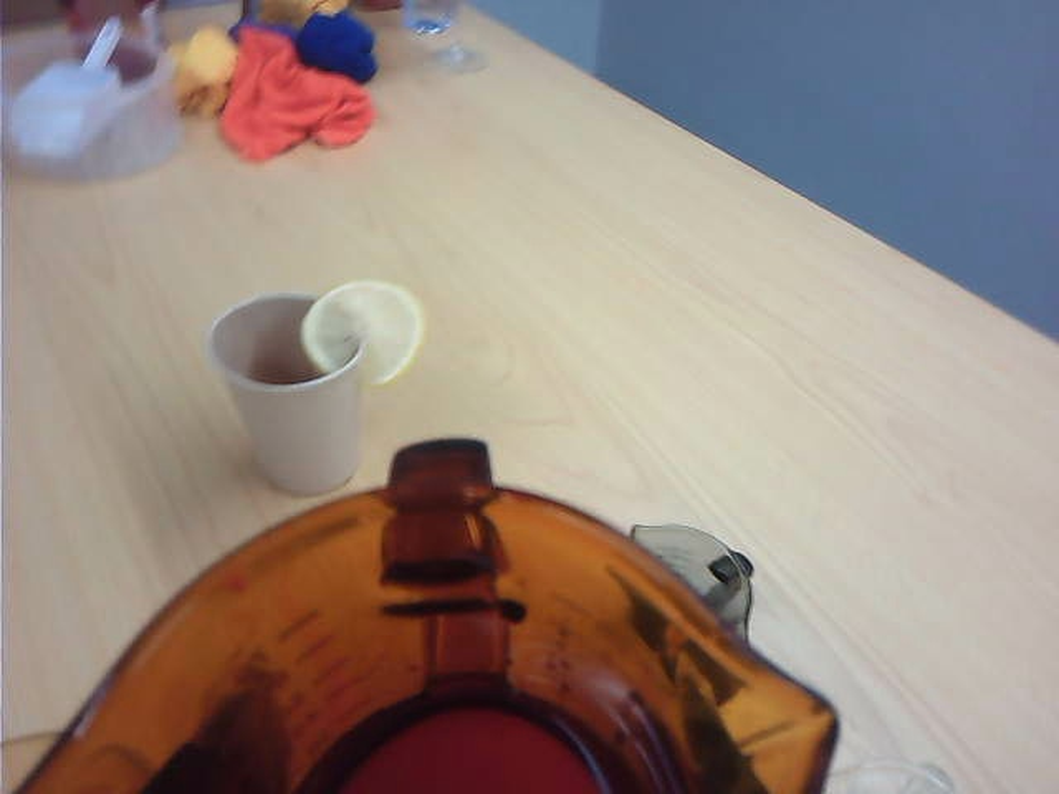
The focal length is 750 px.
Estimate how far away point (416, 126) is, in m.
0.760
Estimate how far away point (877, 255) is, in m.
0.647
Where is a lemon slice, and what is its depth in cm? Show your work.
Location: (376, 315)
Edges: (307, 315), (419, 342)
Apparent size = sqrt((419 - 307)^2 + (342 - 315)^2) = 115 px
Real size: about 5.7 cm
Distance = focal length * real size / apparent size = 750 * 5.7 / 115 = 37.2 cm
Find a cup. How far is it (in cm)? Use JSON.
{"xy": [300, 412], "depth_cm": 35.7}
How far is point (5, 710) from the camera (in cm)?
31.6
